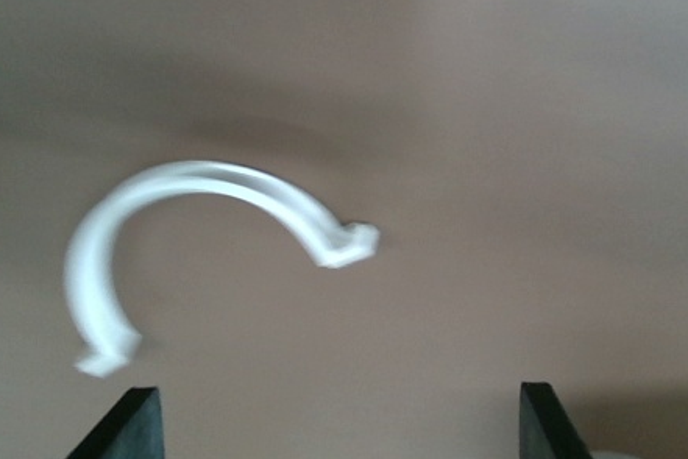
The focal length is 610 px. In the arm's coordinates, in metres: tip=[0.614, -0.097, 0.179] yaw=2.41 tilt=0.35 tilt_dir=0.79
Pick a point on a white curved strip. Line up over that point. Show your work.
White curved strip: at (178, 180)
Going straight down, the gripper lands at: (368, 136)
Error right in the picture ≈ -0.104 m
Error up in the picture ≈ -0.018 m
Picture right, in the arm's axes = (cos(yaw), sin(yaw)) = (cos(2.41), sin(2.41)) = (-0.744, 0.668)
Picture up, in the arm's axes = (-sin(yaw), cos(yaw)) = (-0.668, -0.744)
Move = error right × picture right + error up × picture up = -0.104 × (-0.744, 0.668) + (-0.018) × (-0.668, -0.744) = (0.089, -0.056) m
Goal = tip + move = (0.614, -0.097) + (0.089, -0.056) = (0.703, -0.153) m
Distance to move = √(0.089² + (-0.056)²) = 0.105 m
Lined up to begin with (within 0.02 m)? 0.105 ≥ 0.02, so no
